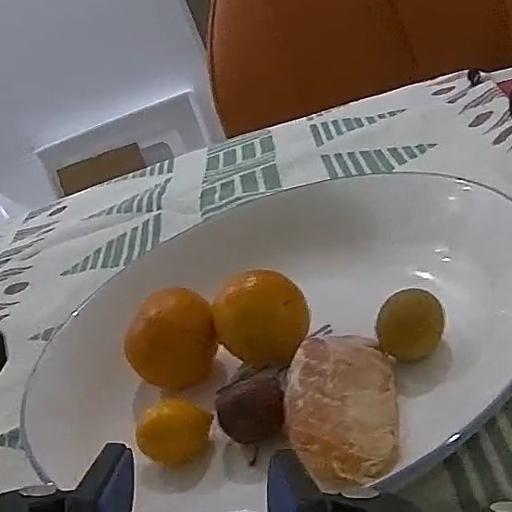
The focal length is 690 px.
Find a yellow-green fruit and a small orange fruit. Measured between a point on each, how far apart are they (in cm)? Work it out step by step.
Yellow-green fruit: pixel (410, 323), depth ≈ 24.2 cm
Small orange fruit: pixel (173, 428), depth ≈ 23.9 cm
Gap across the image ≈ 9.2 cm
Depth gap = 24.2 - 23.9 = 0.3 cm
Distance = √(gap across the image² + depth gap²) = √(9.2² + 0.3²) = 9.2 cm
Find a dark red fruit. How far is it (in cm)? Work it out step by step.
Location: (249, 408)
Edge pixels: (248, 445), (251, 367)
Size in pixels = √((251 - 248)² + (445 - 367)²) = 78 px
Actual size ≈ 2.9 cm
Depth = focal length · actual size / size in pixels = 690 · 2.9 / 78 = 25.7 cm
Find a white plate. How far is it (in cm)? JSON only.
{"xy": [475, 232], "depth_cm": 26.2}
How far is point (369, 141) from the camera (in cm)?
45.1
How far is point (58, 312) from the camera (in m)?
0.411
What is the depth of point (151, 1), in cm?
165.2
